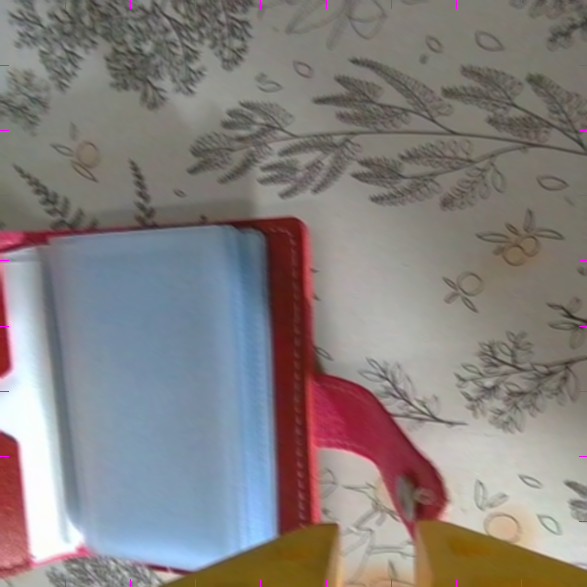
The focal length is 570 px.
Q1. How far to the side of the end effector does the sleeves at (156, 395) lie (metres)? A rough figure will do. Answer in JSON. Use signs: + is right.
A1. {"right_m": -0.06}

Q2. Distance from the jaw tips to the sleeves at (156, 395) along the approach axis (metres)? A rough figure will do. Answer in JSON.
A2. {"result_m": 0.07}

